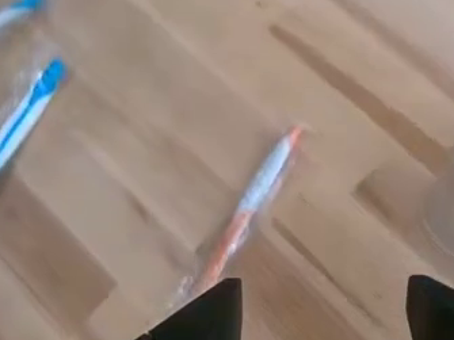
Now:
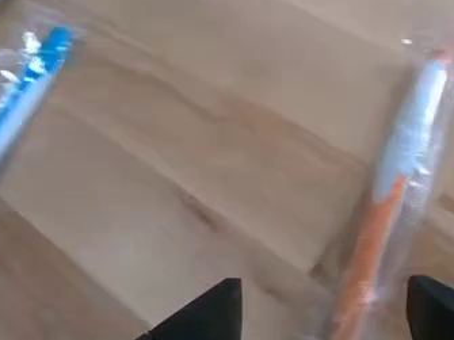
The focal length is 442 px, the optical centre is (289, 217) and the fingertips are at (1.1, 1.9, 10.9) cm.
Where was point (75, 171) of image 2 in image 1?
[65, 167]
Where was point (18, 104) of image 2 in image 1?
[29, 114]
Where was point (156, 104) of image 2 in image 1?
[118, 130]
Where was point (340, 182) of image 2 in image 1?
[220, 201]
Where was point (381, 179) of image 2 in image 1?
[243, 203]
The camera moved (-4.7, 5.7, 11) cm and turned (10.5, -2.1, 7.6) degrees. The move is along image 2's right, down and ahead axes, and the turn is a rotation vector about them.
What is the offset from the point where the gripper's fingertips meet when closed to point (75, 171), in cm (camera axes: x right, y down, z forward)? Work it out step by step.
Same point in image 1: (65, 167)
Lens distortion: small
With the camera's turn undone = (65, 167) rotated by (-10.5, 2.1, -7.6) degrees = (85, 277)
Parallax in y = 277 - 171 = 106 px
Pixels from centre = 277 - 217 = 60 px
Depth = (focal length * move down - pixels from centre * move ahead) / parallax = (442 * 5.7 - 60 * 11) / 106 = (2519.4 - 660) / 106 = 1859.4 / 106 = 17.5 cm
Right of the camera = (x - centre x) * depth / focal length = (75 - 289) * 17.5 / 442 = -8.5 cm
Down from the camera = (y - centre y) * depth / focal length = (171 - 217) * 17.5 / 442 = -1.8 cm
From the fingertips = (right, down, depth) - fingertips = (-8.5, -1.8, 17.5) - (1.1, 1.9, 10.9) = (-9.6, -3.7, 6.6) cm
Between the fingers? no
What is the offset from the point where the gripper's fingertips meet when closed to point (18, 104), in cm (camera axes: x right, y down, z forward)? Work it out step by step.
Same point in image 1: (29, 114)
Lens distortion: small
With the camera's turn undone = (29, 114) rotated by (-10.5, 2.1, -7.6) degrees = (49, 230)
Parallax in y = 230 - 104 = 126 px
Pixels from centre = 230 - 217 = 13 px
Depth = (focal length * move down - pixels from centre * move ahead) / parallax = (442 * 5.7 - 13 * 11) / 126 = (2519.4 - 143) / 126 = 2376.4 / 126 = 18.9 cm
Right of the camera ~ -11.8 cm
Down from the camera ~ -4.9 cm
From the fingertips = (right, down, depth) - fingertips = (-11.8, -4.9, 18.9) - (1.1, 1.9, 10.9) = (-12.9, -6.8, 8.0) cm
Between the fingers? no
